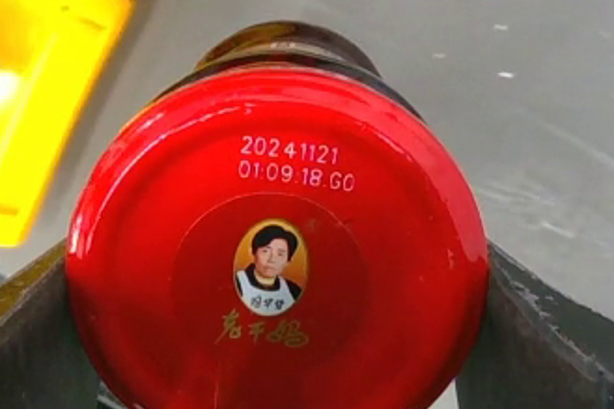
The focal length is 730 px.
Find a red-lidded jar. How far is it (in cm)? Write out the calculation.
Position in the image: (277, 243)
Endpoints: (120, 398), (432, 133)
Size in the image = sqrt((432 - 120)**2 + (398 - 133)**2) = 409 px
True size ~ 6.5 cm
Distance = focal length * true size / size in the image = 730 * 6.5 / 409 = 11.6 cm
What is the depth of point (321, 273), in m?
0.112
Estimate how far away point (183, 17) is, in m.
0.332
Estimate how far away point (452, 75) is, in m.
0.323
